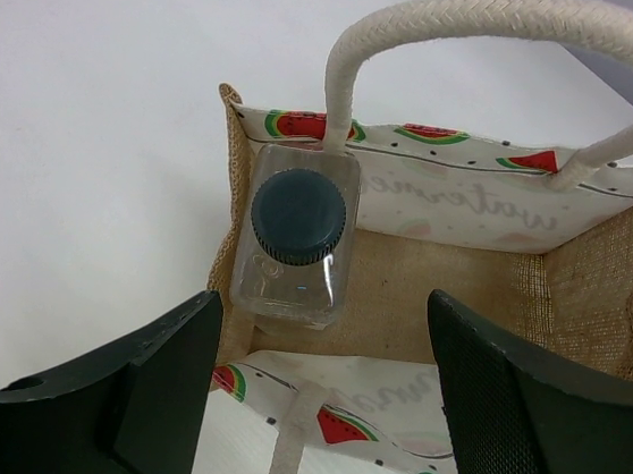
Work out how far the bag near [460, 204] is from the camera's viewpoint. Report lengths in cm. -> The depth is 25.9 centimeters.
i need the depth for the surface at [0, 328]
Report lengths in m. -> Approximately 0.316 meters.
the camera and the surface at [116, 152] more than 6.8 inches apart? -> yes
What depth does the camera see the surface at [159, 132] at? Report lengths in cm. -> 36.2 centimeters, roughly.
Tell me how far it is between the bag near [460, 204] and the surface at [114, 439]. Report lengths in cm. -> Best guess: 22.5 centimeters.
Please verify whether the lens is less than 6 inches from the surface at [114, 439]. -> yes
